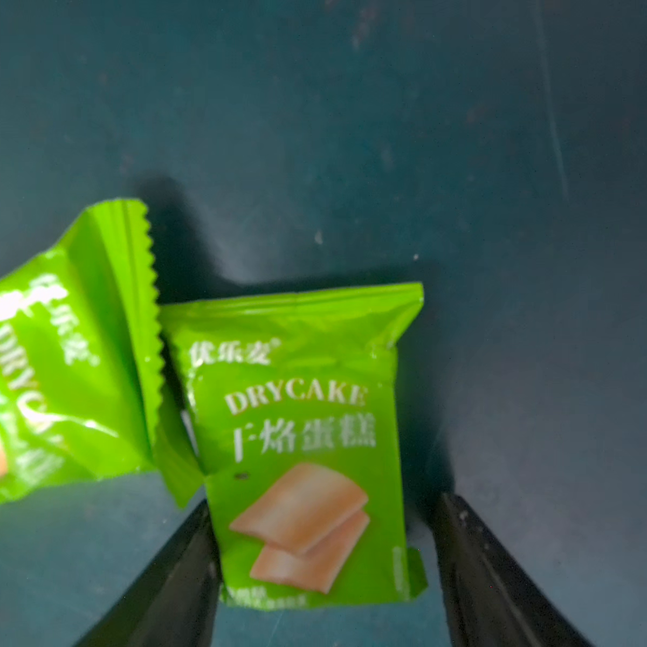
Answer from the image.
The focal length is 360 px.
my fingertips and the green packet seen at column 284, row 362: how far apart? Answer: 1.9 inches
